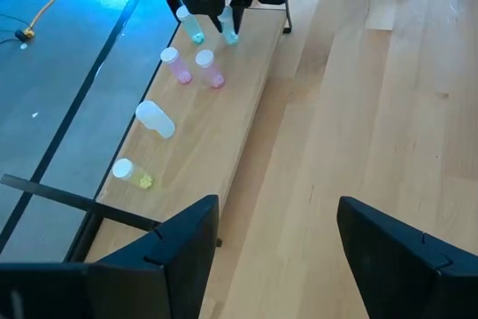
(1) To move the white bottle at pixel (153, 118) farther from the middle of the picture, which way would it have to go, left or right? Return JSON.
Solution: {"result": "left"}
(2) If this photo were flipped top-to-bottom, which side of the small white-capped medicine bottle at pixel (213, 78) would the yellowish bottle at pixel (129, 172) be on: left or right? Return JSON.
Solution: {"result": "left"}
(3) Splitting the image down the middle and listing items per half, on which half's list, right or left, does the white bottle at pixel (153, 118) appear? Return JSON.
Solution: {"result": "left"}
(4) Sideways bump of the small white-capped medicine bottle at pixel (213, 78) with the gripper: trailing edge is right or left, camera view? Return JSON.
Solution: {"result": "right"}
